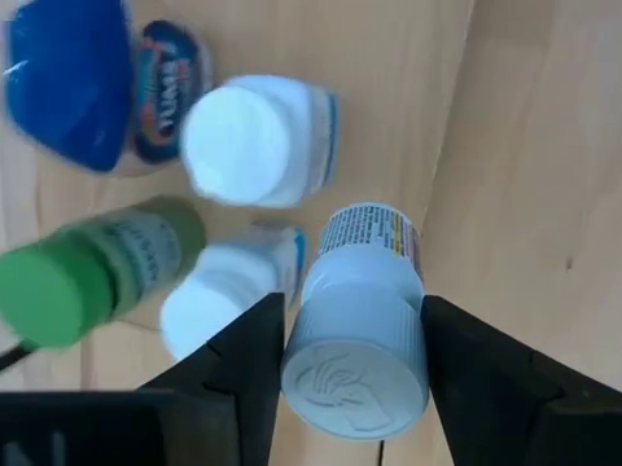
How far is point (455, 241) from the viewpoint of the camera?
260mm

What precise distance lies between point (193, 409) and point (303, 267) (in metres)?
0.198

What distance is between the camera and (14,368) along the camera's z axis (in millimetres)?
385

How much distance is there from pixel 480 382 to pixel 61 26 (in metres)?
0.159

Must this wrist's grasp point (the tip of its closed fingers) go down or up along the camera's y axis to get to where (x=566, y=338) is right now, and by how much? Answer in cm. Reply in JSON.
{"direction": "down", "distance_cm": 4.7}

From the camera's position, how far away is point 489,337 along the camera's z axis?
0.252 feet

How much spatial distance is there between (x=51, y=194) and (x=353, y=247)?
0.297 m

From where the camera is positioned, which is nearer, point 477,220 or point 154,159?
point 154,159

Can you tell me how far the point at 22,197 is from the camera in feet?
1.071

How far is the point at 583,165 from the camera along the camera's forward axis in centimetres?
23.2

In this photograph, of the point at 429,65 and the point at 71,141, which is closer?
the point at 71,141

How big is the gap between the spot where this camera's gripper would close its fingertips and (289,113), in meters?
0.071

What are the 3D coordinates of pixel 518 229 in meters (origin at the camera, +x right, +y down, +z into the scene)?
(0.125, -0.002, 0.250)

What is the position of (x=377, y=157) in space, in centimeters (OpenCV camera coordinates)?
(3.4, -3.9, 21.5)

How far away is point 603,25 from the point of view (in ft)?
0.696

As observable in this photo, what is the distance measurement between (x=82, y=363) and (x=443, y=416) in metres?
0.369

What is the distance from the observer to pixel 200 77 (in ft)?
0.686

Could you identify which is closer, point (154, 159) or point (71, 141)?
point (71, 141)

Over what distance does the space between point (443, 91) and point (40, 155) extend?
0.288 m

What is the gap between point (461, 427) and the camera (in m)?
0.075

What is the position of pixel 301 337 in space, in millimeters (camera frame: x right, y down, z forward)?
(-2, 22, 90)

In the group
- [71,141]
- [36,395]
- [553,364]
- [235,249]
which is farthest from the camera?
[235,249]

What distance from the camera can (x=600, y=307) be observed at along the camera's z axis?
9.92 inches

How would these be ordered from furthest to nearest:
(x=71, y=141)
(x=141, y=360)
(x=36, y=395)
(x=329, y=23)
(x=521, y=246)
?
(x=141, y=360) → (x=521, y=246) → (x=329, y=23) → (x=71, y=141) → (x=36, y=395)

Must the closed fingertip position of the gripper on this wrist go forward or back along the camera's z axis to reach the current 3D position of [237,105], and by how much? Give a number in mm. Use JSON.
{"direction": "forward", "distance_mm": 28}

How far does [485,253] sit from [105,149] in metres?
0.215

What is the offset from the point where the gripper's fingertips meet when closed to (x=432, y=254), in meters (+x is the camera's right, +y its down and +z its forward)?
(0.067, -0.007, 0.157)
